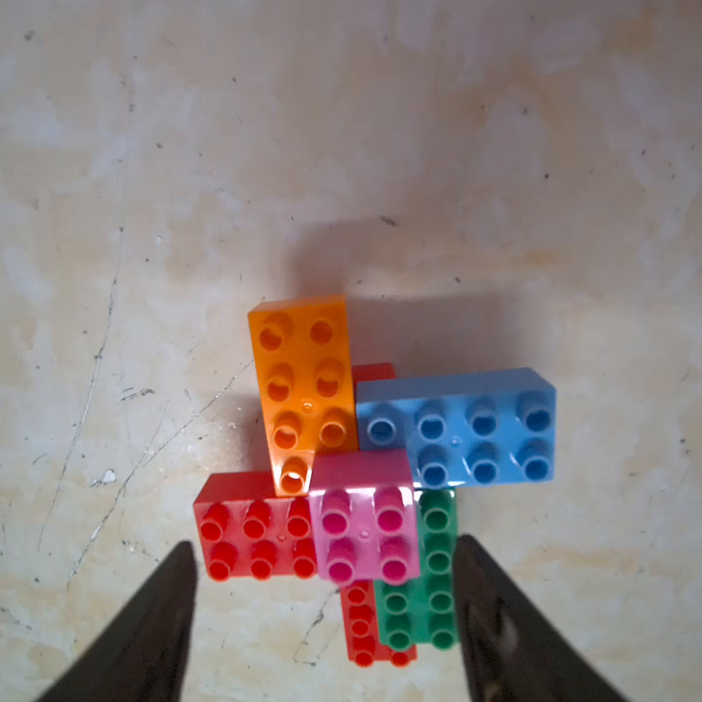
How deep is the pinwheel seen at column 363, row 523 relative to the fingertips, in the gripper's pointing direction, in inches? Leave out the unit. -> 0.9
